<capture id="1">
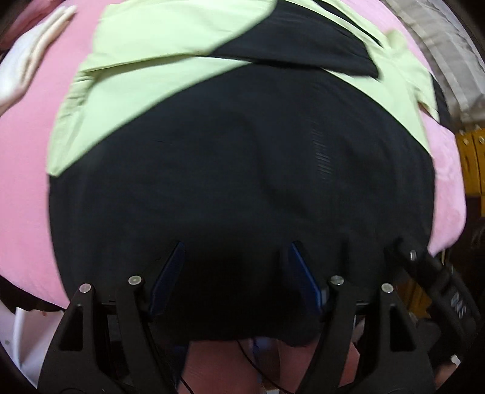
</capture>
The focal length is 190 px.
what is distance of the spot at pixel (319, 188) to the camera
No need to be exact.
Somewhere near 13 centimeters.
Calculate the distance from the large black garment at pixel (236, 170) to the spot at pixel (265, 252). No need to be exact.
Looks like 6 centimeters.
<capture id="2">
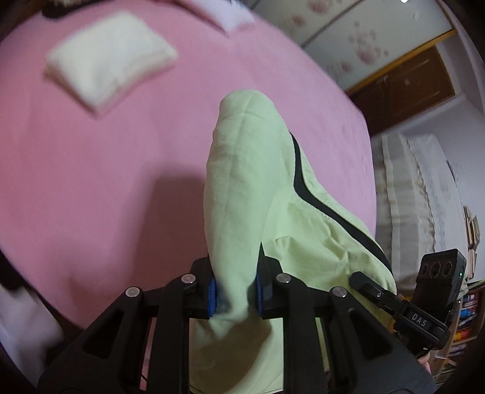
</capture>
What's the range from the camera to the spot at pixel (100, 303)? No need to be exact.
Looks like 21 centimeters.
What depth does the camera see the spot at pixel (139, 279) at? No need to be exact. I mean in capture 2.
It's about 27 centimeters away.
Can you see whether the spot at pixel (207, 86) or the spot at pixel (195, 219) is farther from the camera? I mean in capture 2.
The spot at pixel (207, 86) is the more distant one.
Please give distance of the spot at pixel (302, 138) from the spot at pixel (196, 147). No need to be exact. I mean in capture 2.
Around 41 centimeters.
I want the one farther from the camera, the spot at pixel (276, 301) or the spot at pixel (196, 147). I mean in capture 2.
The spot at pixel (196, 147) is deeper.
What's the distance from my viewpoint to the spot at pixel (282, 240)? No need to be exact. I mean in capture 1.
That's 12 centimeters.
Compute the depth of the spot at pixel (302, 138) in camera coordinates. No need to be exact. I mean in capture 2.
63 centimeters, roughly.
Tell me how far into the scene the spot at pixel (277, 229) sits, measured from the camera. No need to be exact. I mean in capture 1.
Its depth is about 13 centimeters.
